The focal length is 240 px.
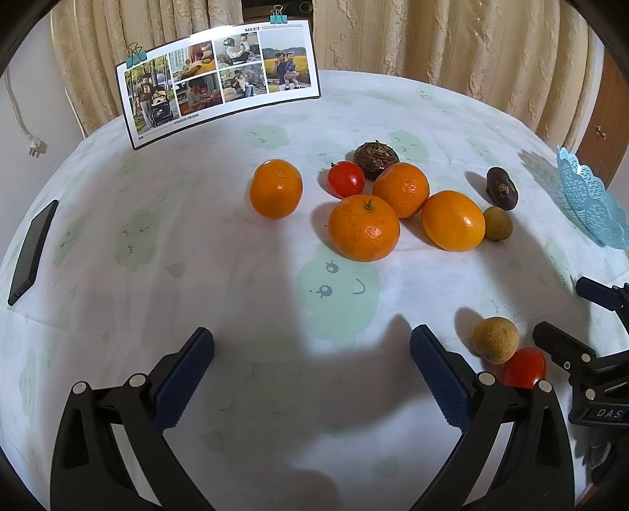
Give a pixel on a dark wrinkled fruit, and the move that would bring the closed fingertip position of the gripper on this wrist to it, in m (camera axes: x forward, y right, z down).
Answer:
(376, 159), offset (0.044, 0.051, -0.114)

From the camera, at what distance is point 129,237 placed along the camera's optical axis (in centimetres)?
15.4

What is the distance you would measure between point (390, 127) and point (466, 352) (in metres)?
0.26

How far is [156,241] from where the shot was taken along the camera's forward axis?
0.15 meters

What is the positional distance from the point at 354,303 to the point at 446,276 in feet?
0.21

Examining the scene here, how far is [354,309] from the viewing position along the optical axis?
4.82 inches

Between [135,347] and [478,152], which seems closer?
[135,347]

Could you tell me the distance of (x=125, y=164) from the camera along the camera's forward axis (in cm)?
22.9

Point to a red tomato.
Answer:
(346, 179)

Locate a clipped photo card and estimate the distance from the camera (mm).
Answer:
(220, 79), 250 mm

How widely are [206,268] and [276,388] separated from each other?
0.08 m

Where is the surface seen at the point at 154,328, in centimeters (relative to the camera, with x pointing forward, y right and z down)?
(11.4, -9.1, 3.9)

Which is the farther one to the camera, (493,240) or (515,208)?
(515,208)

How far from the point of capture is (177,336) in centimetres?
11.3

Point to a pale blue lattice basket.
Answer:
(594, 204)

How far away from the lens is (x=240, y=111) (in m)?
0.29

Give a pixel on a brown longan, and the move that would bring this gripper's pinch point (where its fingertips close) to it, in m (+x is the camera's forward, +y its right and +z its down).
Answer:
[497, 223], offset (0.007, 0.136, -0.061)

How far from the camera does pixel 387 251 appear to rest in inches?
4.98

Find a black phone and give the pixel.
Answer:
[34, 252]

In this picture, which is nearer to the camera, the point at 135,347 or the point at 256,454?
the point at 256,454

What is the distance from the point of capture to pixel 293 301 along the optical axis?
0.13 metres

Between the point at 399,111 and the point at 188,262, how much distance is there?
0.33 m

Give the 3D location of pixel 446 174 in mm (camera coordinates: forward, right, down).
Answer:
(197, 129, -82)
